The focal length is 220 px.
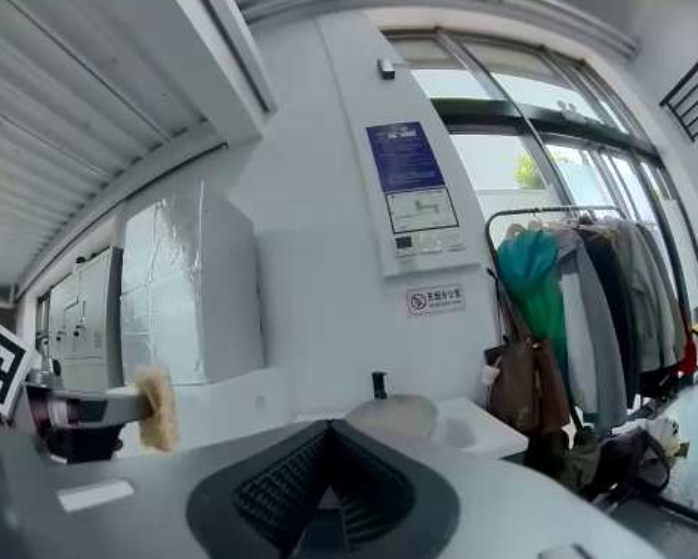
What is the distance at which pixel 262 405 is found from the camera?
25.37 inches

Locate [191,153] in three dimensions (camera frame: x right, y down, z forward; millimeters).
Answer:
(-1045, -895, 1247)

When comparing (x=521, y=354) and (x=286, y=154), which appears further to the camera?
(x=286, y=154)

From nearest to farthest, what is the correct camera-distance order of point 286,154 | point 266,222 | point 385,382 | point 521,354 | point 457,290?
point 521,354 → point 385,382 → point 457,290 → point 266,222 → point 286,154

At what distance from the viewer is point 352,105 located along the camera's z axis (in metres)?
1.251

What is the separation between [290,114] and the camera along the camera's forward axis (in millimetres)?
1308

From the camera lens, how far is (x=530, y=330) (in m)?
0.724

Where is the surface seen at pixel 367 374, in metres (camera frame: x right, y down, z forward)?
(0.080, 0.392, 0.870)

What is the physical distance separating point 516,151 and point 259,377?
241.3cm

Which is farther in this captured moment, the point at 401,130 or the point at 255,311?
the point at 401,130

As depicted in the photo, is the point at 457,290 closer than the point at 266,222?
Yes

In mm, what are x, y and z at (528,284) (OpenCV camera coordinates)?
(757, 2, 815)

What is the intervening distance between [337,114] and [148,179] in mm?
1442

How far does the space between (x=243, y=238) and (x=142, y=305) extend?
1.553 feet

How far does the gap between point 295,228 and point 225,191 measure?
1.769ft

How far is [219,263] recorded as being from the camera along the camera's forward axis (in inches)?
27.28

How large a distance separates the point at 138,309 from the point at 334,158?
44.86 inches

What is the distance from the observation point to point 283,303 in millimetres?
971

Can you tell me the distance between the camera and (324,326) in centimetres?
93.6

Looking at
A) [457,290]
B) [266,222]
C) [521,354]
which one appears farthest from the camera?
[266,222]

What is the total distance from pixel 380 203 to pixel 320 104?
0.911 metres

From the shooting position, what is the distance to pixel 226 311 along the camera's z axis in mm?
682

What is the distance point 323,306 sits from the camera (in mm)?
959
